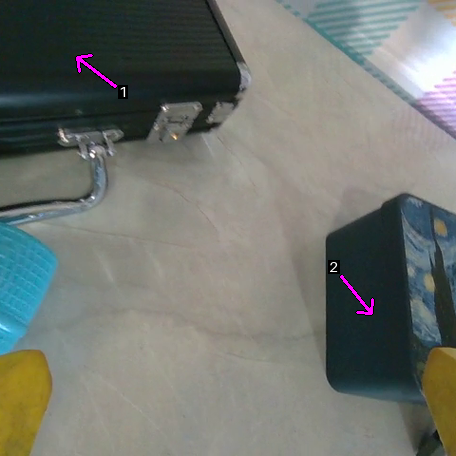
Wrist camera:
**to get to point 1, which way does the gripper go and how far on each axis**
left: 7.7 centimeters, up: 6.8 centimeters and forward: 13.2 centimeters

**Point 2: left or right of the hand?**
right

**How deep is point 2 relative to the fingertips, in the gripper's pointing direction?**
12.1 centimeters

